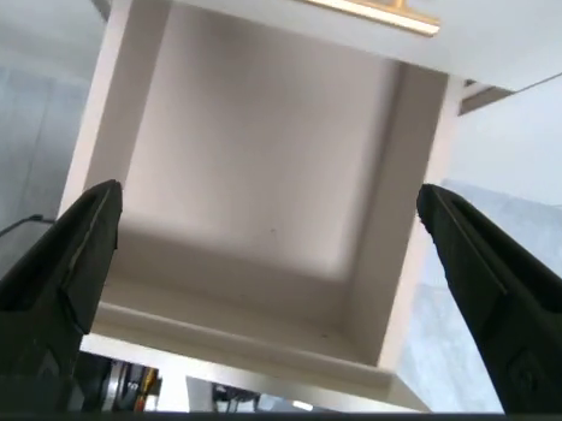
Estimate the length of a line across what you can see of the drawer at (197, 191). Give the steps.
Real span ≈ 34.1 cm
Opposite edges: (72, 162), (427, 246)
Span in the image = √((427 − 72)² + (246 − 162)²) = 365 px
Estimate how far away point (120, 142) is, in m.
0.437
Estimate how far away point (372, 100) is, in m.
0.500
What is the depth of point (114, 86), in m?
0.370
